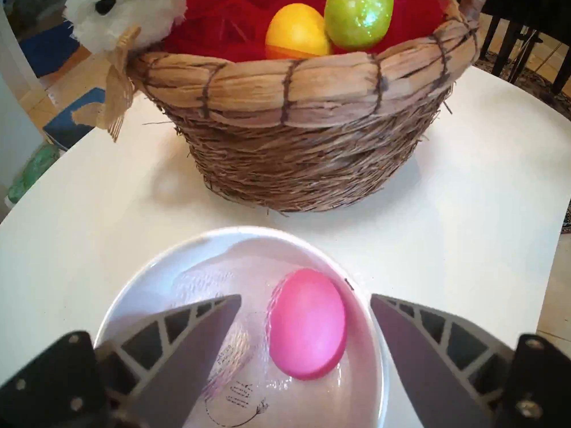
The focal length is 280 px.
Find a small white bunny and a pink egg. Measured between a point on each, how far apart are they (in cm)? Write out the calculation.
Small white bunny: at (126, 5), depth ~ 10.5 cm
Pink egg: at (307, 324), depth ~ 12.3 cm
Gap across the image ~ 16.8 cm
Depth gap = 12.3 - 10.5 = 1.8 cm
Distance = sqrt(gap across the image**2 + depth gap**2) = sqrt(16.8**2 + 1.8**2) = 16.9 cm
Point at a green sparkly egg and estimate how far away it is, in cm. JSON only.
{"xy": [359, 5], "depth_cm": 12.0}
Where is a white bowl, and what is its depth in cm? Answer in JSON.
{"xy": [375, 386], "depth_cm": 11.1}
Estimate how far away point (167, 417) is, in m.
0.069
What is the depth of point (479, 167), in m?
0.244
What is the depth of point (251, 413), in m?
0.136
